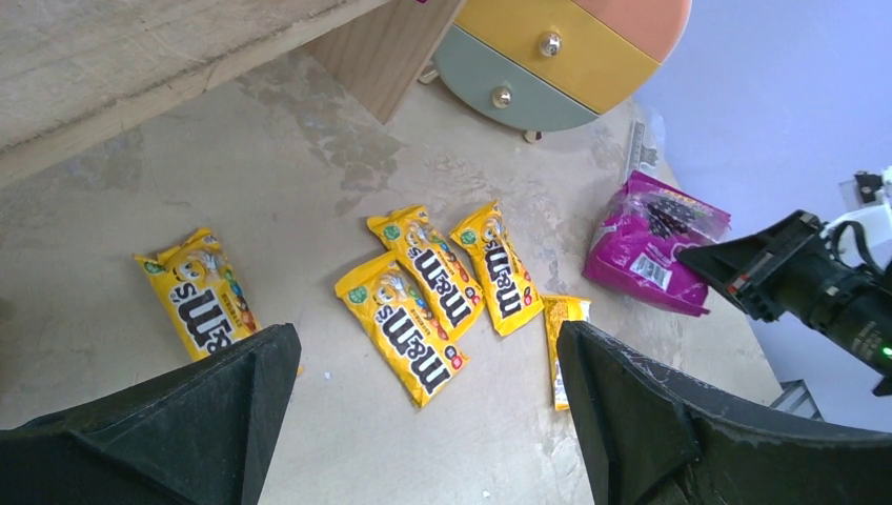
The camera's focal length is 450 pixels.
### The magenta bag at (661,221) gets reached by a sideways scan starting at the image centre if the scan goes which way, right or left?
Right.

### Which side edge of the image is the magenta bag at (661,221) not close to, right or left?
Left.

